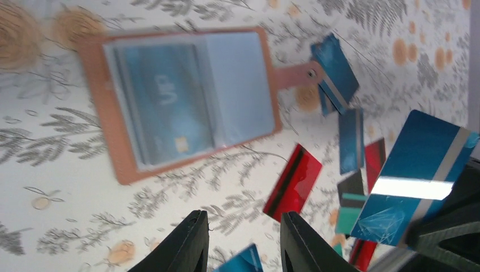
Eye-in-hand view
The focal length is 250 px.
**Should a rope on the card holder at (95,68) be pulled rightwards to centre it in the frame?
A) no
B) yes**
B

**Suppose I flip the picture like a mirror. Where does the small stud at (311,72) land relative to the striped blue card at (416,170): right or left?
A) left
B) right**
B

**To reach the striped blue card at (416,170) starting at the small stud at (311,72), which would be the wrong way to move in the image, left or right?
A) right
B) left**
B

**With two side-by-side cameras at this spot, which would have the bigger pixel offset between views: the dark blue card at (338,69) or the striped blue card at (416,170)?
A) the dark blue card
B) the striped blue card**
B

